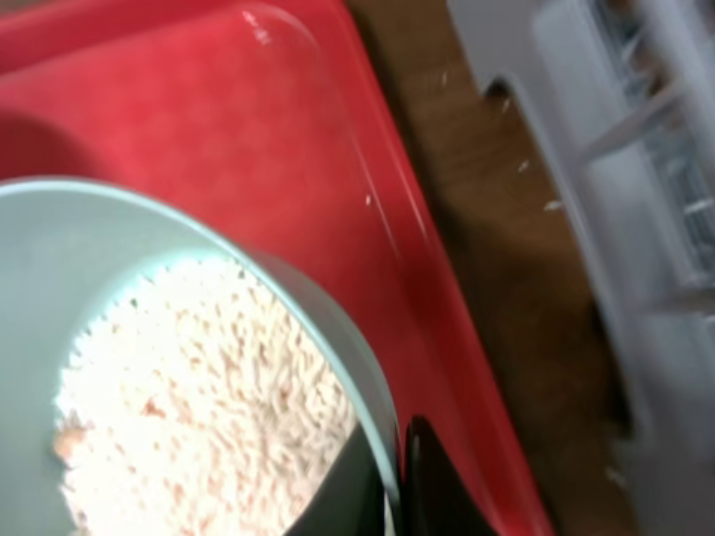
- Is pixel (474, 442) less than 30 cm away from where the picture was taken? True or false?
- true
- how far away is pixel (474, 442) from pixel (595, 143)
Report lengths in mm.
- Around 116 mm.
